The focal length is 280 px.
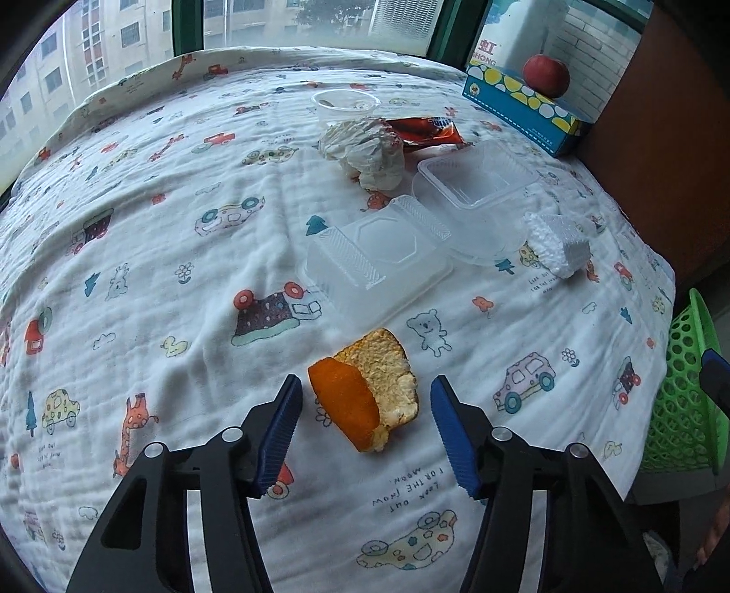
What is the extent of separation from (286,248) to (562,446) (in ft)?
0.666

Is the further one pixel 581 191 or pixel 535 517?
pixel 581 191

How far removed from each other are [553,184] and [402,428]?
0.345 m

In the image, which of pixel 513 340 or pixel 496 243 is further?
pixel 496 243

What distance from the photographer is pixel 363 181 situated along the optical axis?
0.583ft

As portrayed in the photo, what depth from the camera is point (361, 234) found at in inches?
5.72

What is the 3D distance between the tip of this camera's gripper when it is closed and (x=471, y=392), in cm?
5.6

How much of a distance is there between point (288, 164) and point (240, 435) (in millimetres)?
206

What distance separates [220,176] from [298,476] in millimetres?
216

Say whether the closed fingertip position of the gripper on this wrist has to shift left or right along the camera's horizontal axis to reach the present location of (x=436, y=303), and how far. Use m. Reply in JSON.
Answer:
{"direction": "right", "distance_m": 0.042}

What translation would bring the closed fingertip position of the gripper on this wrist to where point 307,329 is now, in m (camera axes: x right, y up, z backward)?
(-0.028, 0.025, -0.007)

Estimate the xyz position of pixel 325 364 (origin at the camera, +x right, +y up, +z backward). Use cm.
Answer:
(-1.6, -2.2, -11.4)

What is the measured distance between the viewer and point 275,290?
0.144m

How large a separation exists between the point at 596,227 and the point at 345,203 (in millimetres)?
303

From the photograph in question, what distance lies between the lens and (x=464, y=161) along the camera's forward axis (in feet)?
0.625

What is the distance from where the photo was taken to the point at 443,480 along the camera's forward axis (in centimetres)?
11.0

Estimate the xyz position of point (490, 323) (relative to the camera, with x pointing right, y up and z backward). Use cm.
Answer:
(7.6, -0.8, -15.7)

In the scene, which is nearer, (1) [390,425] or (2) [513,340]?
(1) [390,425]

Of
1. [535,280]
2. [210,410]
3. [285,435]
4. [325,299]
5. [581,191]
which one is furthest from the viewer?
[581,191]

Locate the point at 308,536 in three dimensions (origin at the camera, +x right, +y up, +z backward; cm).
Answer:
(-2.5, -9.8, -9.1)

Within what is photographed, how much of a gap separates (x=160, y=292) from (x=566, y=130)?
20.58 inches

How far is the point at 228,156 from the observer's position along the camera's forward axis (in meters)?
0.202

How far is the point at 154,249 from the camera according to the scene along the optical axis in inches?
5.80

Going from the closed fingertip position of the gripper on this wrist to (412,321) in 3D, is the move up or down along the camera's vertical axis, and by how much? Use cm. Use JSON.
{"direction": "up", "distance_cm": 2.9}

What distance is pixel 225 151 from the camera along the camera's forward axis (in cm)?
20.5

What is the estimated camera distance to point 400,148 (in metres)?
0.172

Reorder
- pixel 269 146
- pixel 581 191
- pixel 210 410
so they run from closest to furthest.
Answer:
pixel 210 410, pixel 269 146, pixel 581 191
